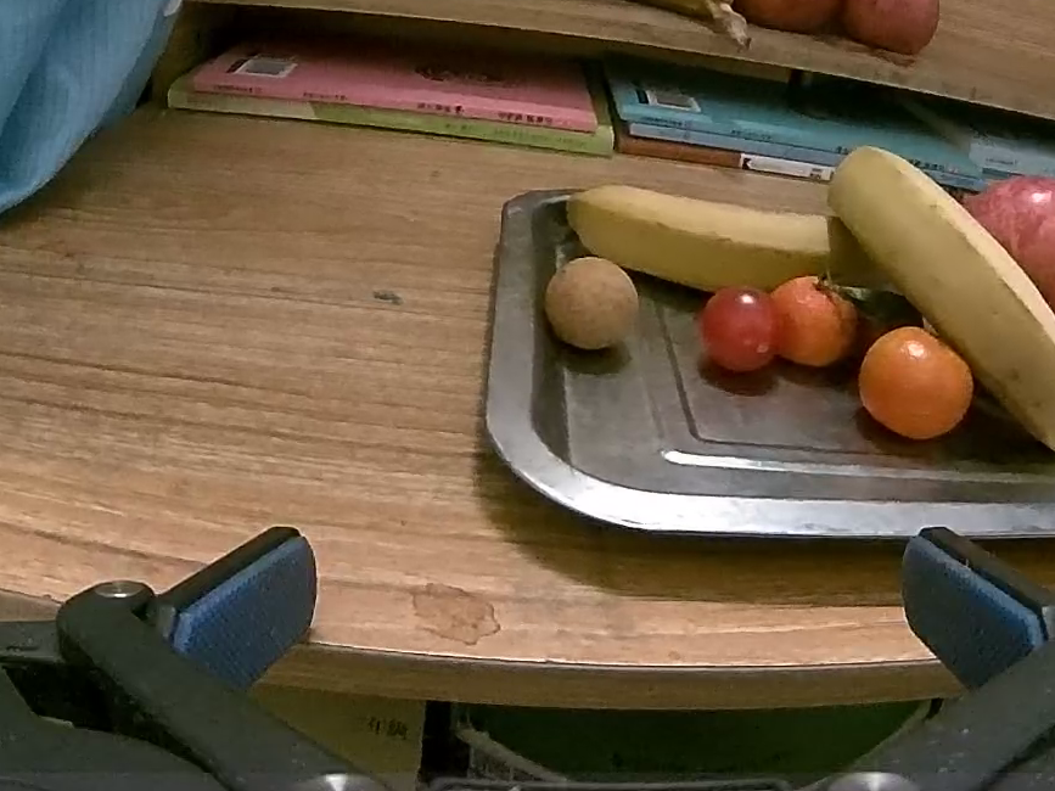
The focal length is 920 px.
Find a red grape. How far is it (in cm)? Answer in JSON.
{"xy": [736, 320], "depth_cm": 26.0}
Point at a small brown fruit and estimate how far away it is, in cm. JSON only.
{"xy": [588, 298], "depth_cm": 25.4}
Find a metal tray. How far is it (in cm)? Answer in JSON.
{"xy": [649, 442], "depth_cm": 22.6}
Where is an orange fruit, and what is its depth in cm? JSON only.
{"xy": [913, 381], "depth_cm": 23.8}
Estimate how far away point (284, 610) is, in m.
0.12
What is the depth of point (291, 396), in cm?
21.7
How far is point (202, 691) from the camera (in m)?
0.07
